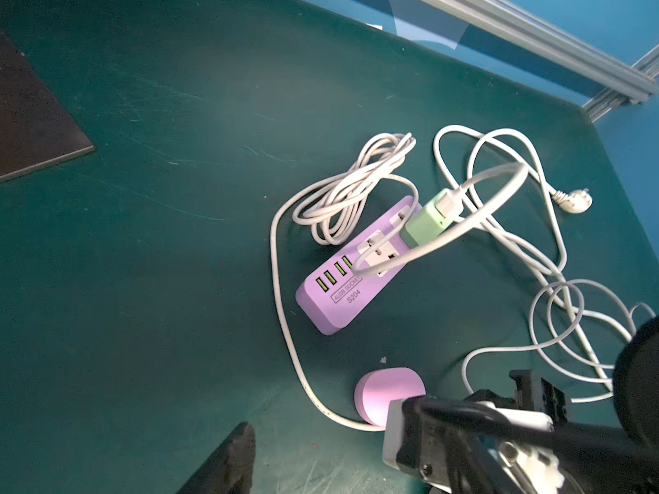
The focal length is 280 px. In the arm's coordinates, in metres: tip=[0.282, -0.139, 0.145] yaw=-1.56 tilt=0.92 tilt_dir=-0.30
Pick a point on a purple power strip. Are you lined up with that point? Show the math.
Purple power strip: pixel (334, 294)
Where the gripper would land, going straight down: (284, 407)
Error right in the image ≈ 0.028 m
Error up in the image ≈ 0.077 m
Image right, in the arm's axes = (cos(yaw), sin(yaw)) = (cos(-1.56), sin(-1.56)) = (0.011, -1.000)
Image up, in the arm's axes = (-sin(yaw), cos(yaw)) = (1.000, 0.011)
Move = error right × image right + error up × image up = 0.028 × (0.011, -1.000) + 0.077 × (1.000, 0.011) = (0.077, -0.027) m
Target = tip + move = (0.282, -0.139) + (0.077, -0.027) = (0.359, -0.166) m
Distance to move = √(0.077² + (-0.027)²) = 0.082 m
Lined up (within 0.02 m)? 0.082 ≥ 0.02, so no
